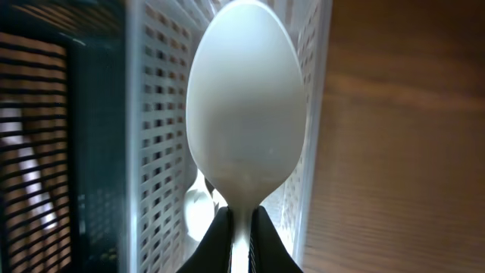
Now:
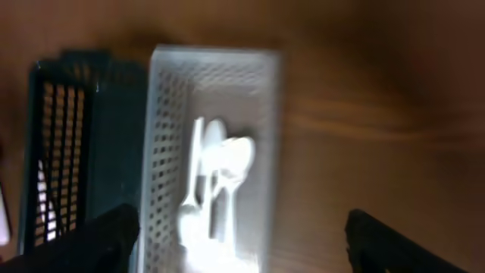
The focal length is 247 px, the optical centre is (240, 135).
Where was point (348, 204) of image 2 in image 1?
[406, 197]
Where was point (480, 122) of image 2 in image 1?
out of view
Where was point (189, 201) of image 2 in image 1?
[198, 186]
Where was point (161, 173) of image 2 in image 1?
[156, 154]
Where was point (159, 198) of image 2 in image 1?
[155, 184]
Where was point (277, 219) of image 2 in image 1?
[308, 212]
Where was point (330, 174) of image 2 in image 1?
[383, 158]
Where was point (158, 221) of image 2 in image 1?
[156, 213]
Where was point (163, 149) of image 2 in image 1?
[158, 122]
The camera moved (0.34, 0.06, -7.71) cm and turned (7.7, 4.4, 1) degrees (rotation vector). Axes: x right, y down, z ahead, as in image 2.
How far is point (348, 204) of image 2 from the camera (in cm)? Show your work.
Same point in image 1: (406, 197)
Lens distortion: small
Without the rotation = (406, 197) rotated by (-7.7, -4.4, -1) degrees = (387, 227)
Disparity in x = 387 - 348 = 39 px
Pixels from centre = 387 - 240 = 147 px
Depth = (focal length · move right - pixels from centre · move ahead) / disparity = (247 · 0.34 - 147 · (-7.71)) / 39 = (83.98 - (-1133.37)) / 39 = 1217.35 / 39 = 31.2 cm
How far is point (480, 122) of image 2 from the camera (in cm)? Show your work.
Same point in image 1: out of view, so can't triangulate
Estimated depth ≈ 29.6 cm
